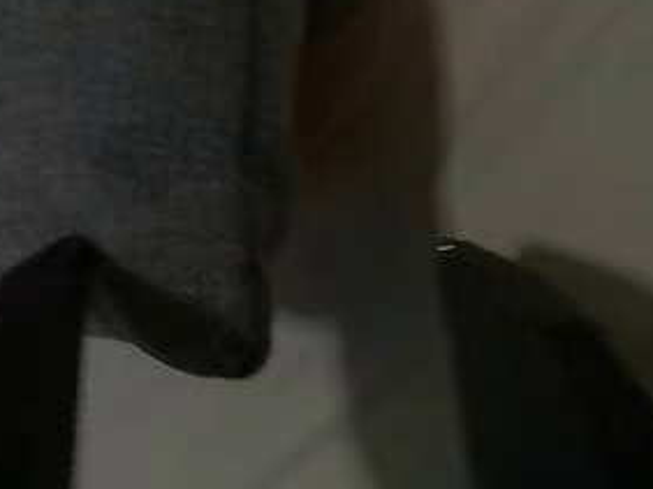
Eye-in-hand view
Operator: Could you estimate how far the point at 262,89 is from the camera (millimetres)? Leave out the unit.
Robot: 112
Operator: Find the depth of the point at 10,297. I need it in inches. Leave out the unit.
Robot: 3.5
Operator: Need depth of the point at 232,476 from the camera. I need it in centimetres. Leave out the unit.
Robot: 18.2
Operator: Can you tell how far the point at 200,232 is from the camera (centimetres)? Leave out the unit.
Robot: 10.4
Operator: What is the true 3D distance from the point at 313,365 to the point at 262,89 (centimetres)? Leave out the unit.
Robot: 6.7
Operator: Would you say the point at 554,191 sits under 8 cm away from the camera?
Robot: no
